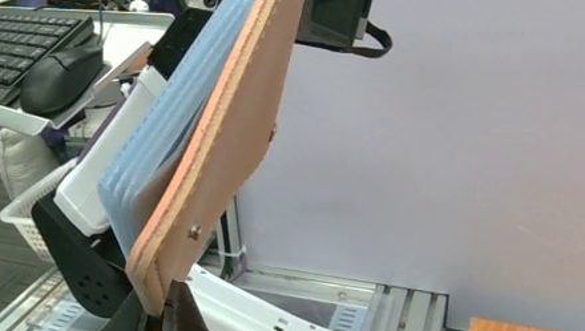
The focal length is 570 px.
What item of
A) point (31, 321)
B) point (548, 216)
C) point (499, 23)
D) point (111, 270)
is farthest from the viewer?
point (31, 321)

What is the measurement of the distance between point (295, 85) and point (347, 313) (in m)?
0.298

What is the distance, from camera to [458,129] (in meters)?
0.691

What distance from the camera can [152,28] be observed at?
58.5 cm

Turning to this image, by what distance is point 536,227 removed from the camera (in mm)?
707

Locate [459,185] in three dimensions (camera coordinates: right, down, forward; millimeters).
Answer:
(191, 26, 718)

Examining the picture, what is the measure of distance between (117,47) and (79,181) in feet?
0.581

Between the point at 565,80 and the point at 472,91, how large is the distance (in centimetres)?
8.5

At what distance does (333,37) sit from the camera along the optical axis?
24.5 cm

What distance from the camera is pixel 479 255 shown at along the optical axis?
0.744m

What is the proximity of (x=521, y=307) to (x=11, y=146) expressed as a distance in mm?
1183

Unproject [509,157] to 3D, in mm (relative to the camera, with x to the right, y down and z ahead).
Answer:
(234, -6, 687)

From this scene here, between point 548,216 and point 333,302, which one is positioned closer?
point 548,216

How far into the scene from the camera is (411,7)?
65.3 cm

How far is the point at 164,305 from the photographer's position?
4.62 inches

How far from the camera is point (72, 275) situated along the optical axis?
19.52 inches

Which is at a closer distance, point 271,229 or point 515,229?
point 515,229

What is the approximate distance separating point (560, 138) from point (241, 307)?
0.394 metres

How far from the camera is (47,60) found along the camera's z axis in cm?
52.1

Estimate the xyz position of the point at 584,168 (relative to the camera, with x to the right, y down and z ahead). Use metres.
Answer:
(0.301, 0.006, 0.667)

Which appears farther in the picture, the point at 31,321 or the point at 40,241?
the point at 40,241

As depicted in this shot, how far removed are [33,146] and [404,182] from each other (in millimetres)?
1018

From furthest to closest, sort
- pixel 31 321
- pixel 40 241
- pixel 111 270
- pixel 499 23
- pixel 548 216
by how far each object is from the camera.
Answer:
1. pixel 40 241
2. pixel 31 321
3. pixel 548 216
4. pixel 499 23
5. pixel 111 270
